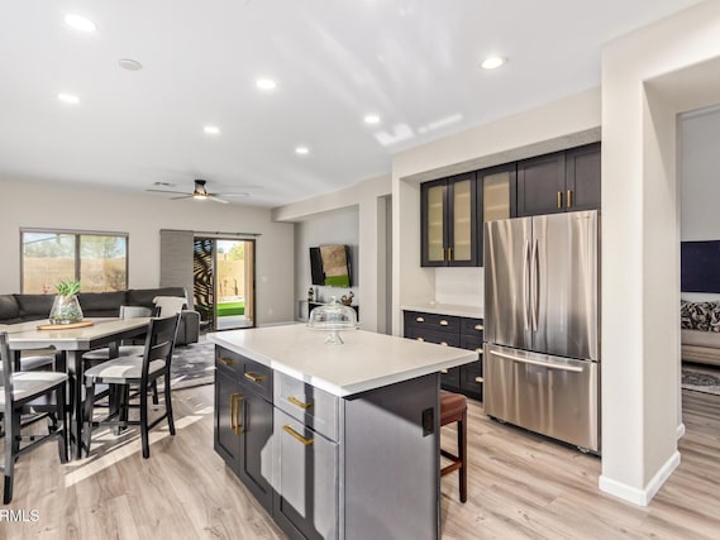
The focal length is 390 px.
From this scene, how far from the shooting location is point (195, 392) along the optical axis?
4.21 m

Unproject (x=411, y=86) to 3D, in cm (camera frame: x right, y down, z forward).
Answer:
(39, -139, 301)

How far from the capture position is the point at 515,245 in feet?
10.6

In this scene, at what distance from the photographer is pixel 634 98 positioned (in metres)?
2.26

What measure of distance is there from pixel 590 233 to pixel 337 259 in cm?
525

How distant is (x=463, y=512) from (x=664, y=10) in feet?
9.46

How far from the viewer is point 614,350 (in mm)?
2361

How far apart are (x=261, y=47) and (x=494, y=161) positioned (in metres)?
2.33

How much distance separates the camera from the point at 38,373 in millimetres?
2674

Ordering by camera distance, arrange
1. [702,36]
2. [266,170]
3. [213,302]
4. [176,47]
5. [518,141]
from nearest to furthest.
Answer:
[702,36] < [176,47] < [518,141] < [266,170] < [213,302]

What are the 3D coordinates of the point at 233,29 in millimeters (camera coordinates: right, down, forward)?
(-722, -1369, 2237)

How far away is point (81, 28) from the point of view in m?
2.19

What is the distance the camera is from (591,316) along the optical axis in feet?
9.14

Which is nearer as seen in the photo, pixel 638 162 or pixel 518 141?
pixel 638 162

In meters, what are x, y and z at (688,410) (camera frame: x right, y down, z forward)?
(3.08, 1.32, 3.75)

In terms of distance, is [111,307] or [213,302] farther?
[213,302]

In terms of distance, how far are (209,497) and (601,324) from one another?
2.68 m

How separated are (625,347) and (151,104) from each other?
12.6 ft

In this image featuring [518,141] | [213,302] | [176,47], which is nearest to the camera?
[176,47]

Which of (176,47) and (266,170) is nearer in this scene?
(176,47)

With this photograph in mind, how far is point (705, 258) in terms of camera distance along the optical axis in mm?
5625

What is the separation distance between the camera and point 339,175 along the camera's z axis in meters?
5.85

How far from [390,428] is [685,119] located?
21.6ft
